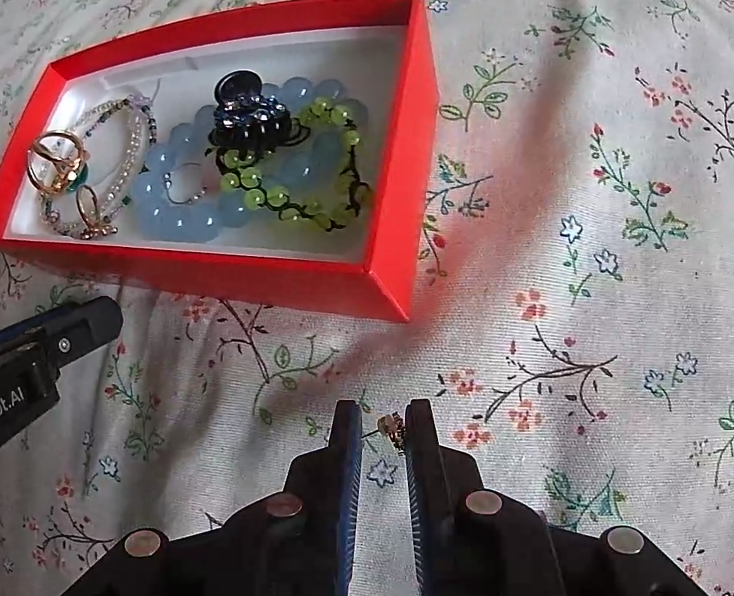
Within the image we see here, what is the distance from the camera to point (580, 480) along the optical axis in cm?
13.1

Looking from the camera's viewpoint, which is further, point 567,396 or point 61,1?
point 61,1

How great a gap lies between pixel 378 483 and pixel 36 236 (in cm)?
16.6

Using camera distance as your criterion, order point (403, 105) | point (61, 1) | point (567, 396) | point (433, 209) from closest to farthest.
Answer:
point (403, 105) < point (567, 396) < point (433, 209) < point (61, 1)

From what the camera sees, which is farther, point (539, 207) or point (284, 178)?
point (539, 207)

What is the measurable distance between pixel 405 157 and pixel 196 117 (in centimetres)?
7.6

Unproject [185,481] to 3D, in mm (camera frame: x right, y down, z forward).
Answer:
(-66, 66, 149)

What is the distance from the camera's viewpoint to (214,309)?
6.56 inches

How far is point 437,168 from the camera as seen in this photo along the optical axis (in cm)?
16.8

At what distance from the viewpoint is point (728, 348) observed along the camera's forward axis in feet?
0.420

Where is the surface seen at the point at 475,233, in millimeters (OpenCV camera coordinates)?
(37, -22, 157)

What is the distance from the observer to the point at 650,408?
12.9 centimetres

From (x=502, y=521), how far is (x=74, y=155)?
0.683 ft

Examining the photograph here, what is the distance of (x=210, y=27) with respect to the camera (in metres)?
0.142

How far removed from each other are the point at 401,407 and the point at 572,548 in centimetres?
8.2

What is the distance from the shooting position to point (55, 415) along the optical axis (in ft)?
0.579

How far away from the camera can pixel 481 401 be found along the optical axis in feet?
0.457
